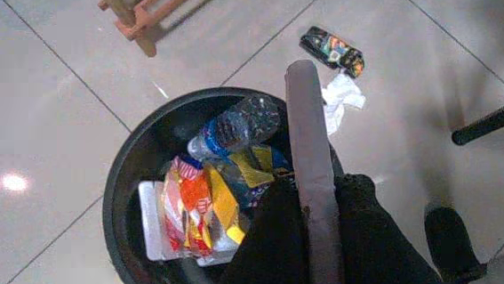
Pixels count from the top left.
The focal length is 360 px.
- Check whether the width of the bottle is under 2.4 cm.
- no
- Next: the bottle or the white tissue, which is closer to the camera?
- the bottle
